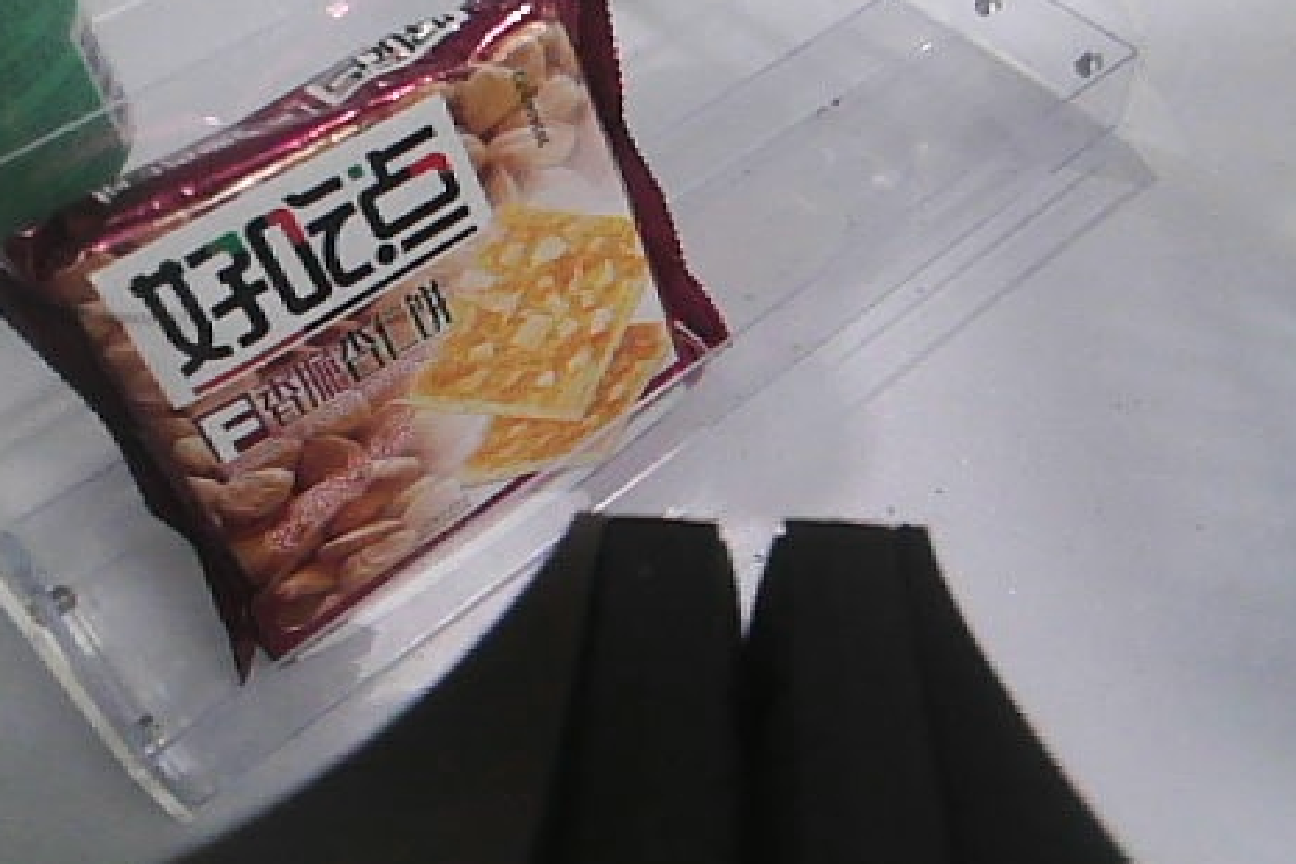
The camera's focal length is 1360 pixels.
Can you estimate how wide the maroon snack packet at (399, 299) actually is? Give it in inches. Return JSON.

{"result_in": 5.4}

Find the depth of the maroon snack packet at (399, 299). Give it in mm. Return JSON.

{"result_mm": 307}

